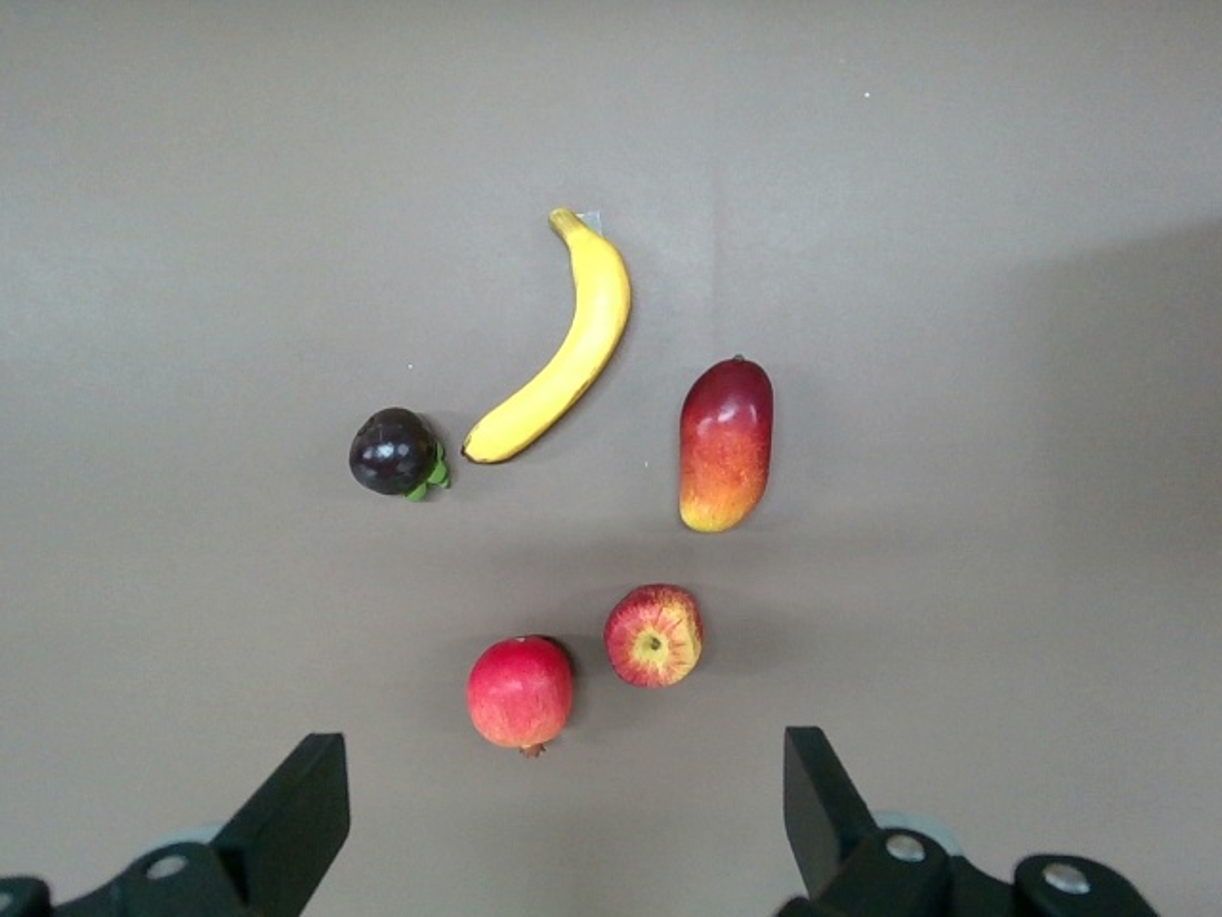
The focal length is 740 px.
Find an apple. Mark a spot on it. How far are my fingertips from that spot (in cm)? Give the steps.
Where the fingertips would meet: pixel (570, 746), depth ~ 16.4 cm
Apple: pixel (655, 629), depth ~ 50.4 cm
Forward = object depth - fingertip depth = 50.4 - 16.4 = 34.0 cm
Right of the fingertips ~ 3.7 cm
Down from the fingertips ~ 4.8 cm
Total distance = sqrt(forward**2 + right**2 + down**2) = sqrt(34.0**2 + 3.7**2 + 4.8**2) = 34.5 cm
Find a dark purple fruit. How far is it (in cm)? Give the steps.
Location: (396, 457)
Edges: (350, 453), (443, 453)
Span in the image = 443 - 350 = 93 px
Actual span ~ 6.4 cm
Distance = focal length * actual span / span in the image = 740 * 6.4 / 93 = 50.9 cm
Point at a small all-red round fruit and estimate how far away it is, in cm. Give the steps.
Location: (520, 686)
Edges: (520, 637), (520, 749)
Span in the image = 749 - 637 = 112 px
Actual span ~ 7.8 cm
Distance = focal length * actual span / span in the image = 740 * 7.8 / 112 = 51.5 cm
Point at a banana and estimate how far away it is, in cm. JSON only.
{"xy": [541, 402], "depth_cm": 51.3}
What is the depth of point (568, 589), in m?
0.565
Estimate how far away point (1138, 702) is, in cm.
53.9
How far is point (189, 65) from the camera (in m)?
0.536
